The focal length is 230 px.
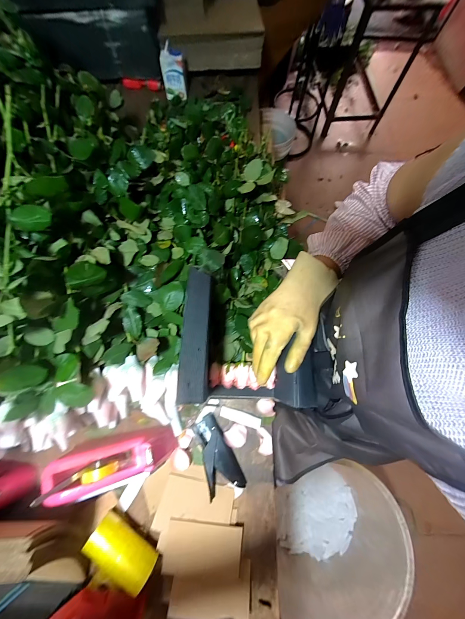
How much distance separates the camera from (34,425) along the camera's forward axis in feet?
1.332

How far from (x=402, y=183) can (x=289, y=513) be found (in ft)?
4.308

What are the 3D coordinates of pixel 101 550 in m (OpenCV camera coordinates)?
(-0.224, 0.415, 0.403)

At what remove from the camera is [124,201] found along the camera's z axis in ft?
1.533

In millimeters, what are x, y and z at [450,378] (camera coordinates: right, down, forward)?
(182, 57, 196)

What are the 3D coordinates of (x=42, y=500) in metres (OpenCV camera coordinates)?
(-0.309, 0.310, 0.381)

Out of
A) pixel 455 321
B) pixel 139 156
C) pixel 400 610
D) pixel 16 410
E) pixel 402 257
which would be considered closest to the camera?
pixel 455 321

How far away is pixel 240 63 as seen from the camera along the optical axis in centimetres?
81.7

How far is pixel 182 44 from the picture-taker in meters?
0.705

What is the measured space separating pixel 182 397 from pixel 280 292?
21.2 cm

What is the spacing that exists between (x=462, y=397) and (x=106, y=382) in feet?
1.682

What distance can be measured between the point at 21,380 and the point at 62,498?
0.214m

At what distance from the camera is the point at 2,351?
0.347 metres

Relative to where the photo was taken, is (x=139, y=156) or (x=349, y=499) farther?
(x=349, y=499)

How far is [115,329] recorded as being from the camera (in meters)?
0.458

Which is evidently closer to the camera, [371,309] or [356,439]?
[371,309]

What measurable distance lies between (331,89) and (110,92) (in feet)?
6.376

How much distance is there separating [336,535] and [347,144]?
2606 millimetres

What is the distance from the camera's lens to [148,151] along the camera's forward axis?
1.730ft

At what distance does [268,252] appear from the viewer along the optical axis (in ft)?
2.011

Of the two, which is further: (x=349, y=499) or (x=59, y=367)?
(x=349, y=499)

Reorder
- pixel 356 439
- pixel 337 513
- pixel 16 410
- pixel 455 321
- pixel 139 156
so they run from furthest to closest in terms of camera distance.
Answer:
pixel 337 513 → pixel 139 156 → pixel 356 439 → pixel 16 410 → pixel 455 321

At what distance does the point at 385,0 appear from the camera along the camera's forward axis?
128.2 cm
